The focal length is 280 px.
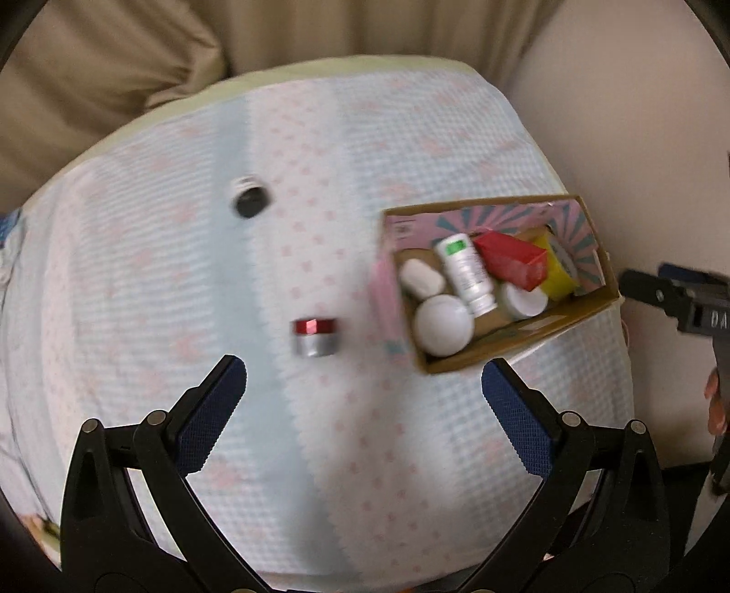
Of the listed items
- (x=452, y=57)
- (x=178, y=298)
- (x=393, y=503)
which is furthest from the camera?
(x=452, y=57)

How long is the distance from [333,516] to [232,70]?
91.8 cm

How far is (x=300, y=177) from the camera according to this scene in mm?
403

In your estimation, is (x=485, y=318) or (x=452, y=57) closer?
(x=485, y=318)

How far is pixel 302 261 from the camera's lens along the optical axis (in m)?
0.37

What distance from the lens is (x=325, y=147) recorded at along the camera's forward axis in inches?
16.60

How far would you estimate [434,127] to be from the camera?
1.465 feet

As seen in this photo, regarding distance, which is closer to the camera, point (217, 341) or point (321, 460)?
point (321, 460)

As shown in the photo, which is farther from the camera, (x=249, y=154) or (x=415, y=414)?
(x=249, y=154)

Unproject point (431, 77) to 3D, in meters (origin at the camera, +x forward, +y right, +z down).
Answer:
(0.491, 0.147, -0.450)

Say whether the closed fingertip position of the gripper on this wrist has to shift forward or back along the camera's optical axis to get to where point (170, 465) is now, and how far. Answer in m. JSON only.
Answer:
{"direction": "back", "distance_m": 0.085}

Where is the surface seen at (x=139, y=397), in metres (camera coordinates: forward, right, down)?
(0.287, -0.333, 0.174)

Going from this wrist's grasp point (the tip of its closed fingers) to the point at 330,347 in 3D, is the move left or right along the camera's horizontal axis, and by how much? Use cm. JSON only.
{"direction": "left", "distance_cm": 3.9}

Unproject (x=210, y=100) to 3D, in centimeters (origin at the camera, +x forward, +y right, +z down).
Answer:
(45.6, -34.2, -39.9)

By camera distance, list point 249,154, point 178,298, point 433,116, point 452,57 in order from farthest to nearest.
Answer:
point 452,57
point 433,116
point 249,154
point 178,298

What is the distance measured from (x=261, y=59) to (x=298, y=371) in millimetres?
710

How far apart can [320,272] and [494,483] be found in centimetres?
38.1

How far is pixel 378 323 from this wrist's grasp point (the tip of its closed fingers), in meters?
0.22

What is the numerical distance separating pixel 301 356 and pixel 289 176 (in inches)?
10.52

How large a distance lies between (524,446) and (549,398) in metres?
0.35

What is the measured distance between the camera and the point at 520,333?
0.28 meters

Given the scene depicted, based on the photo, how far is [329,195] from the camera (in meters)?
0.40

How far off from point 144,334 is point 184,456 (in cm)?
38.0

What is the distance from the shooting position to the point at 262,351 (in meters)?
0.33

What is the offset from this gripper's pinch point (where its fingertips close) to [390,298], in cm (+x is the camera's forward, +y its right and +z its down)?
(17.7, 2.8, -1.6)

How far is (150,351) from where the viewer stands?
0.31 m

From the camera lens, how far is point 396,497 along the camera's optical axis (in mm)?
276
